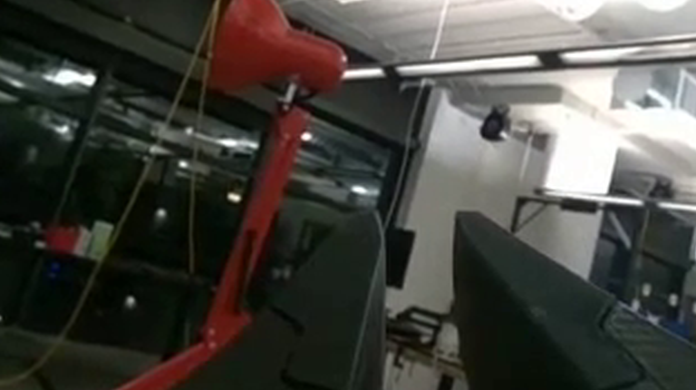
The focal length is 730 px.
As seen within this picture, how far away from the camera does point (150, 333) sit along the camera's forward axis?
4.735m

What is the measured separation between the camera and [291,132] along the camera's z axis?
781 millimetres

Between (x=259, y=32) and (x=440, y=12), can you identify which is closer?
(x=259, y=32)

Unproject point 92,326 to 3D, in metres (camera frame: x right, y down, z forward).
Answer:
(-1.563, 0.794, 4.580)

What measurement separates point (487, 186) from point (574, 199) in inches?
25.86

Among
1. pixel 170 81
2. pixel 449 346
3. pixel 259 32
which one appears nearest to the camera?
pixel 259 32

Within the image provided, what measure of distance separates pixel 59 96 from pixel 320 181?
1845 mm

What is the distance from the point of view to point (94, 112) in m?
4.615

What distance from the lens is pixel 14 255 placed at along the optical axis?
434.3 cm

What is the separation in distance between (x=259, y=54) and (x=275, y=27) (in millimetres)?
34

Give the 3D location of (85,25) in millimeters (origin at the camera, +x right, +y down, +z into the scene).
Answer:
(-1684, -1092, 4594)

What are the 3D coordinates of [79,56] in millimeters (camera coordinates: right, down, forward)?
(-1725, -892, 4612)

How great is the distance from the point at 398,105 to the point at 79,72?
7.591ft

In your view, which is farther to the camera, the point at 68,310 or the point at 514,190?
the point at 514,190

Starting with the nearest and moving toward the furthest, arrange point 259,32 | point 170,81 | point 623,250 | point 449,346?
point 259,32 < point 449,346 < point 170,81 < point 623,250

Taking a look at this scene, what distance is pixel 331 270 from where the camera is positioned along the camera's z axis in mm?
84

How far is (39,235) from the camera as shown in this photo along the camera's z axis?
4.320 m

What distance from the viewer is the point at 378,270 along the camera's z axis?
0.087m

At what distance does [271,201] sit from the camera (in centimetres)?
78.0

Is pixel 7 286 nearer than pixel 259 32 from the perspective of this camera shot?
No

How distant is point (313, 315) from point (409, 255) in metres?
4.247

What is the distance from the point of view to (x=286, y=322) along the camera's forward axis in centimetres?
7.2

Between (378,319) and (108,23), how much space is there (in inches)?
195.47
